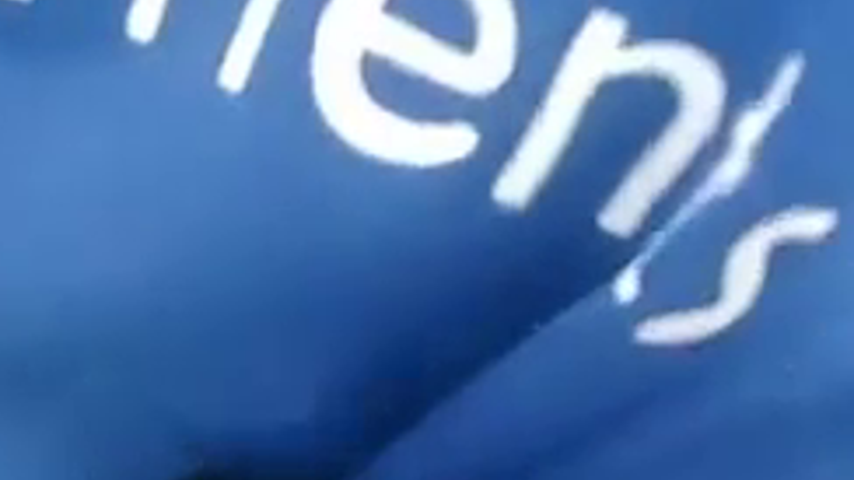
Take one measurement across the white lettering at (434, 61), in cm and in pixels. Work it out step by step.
Actual size ~ 1.6 cm
Endpoints: (328, 10), (495, 90)
Size in the image = sqrt((495 - 328)**2 + (90 - 10)**2) = 185 px
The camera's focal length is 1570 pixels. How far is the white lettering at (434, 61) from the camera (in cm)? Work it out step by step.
Distance = focal length * actual size / size in the image = 1570 * 1.6 / 185 = 13.6 cm
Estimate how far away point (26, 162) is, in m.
0.134
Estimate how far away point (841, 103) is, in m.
0.132
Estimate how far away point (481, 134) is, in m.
0.138
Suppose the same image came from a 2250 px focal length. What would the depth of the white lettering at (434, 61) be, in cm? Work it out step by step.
Distance = focal length * actual size / size in the image = 2250 * 1.6 / 185 = 19.5 cm
